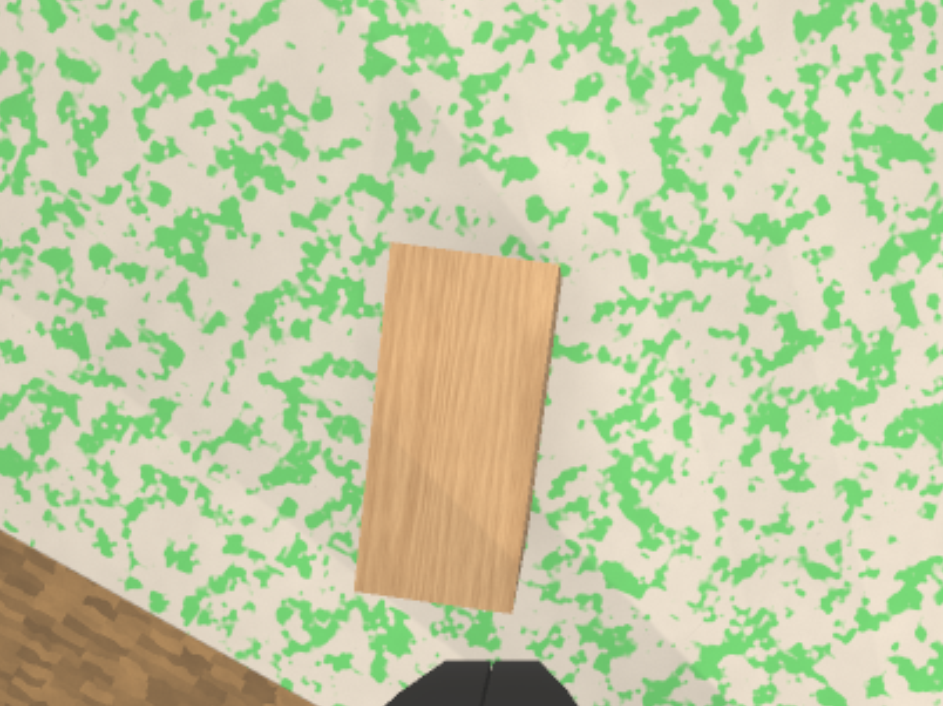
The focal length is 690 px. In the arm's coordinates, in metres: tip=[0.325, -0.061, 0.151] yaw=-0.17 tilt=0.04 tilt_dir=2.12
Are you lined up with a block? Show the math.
Block: at (456, 425)
Going straight down, the gripper lands at: (539, 457)
Error right in the picture ≈ -0.022 m
Error up in the picture ≈ 0.028 m
Picture right, in the arm's axes = (cos(yaw), sin(yaw)) = (cos(-0.17), sin(-0.17)) = (0.986, -0.169)
Picture up, in the arm's axes = (-sin(yaw), cos(yaw)) = (0.169, 0.986)
Move = error right * picture right + error up * picture up = -0.022 * (0.986, -0.169) + 0.028 * (0.169, 0.986) = (-0.017, 0.031) m
Goal = tip + move = (0.325, -0.061) + (-0.017, 0.031) = (0.308, -0.030) m
Length of the move = sqrt((-0.017)^2 + 0.031^2) = 0.035 m
Lined up (within 0.02 m)? 0.035 >= 0.02, so no
